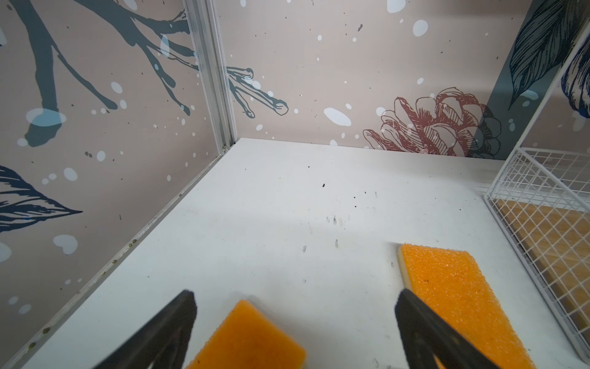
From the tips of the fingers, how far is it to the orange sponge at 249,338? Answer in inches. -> Close to 4 inches.
